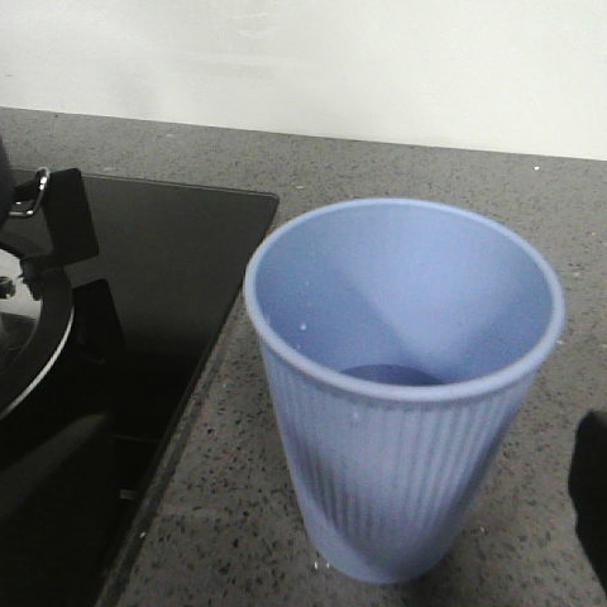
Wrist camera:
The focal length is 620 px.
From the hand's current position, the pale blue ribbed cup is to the right.
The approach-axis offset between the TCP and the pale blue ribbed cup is two centimetres.
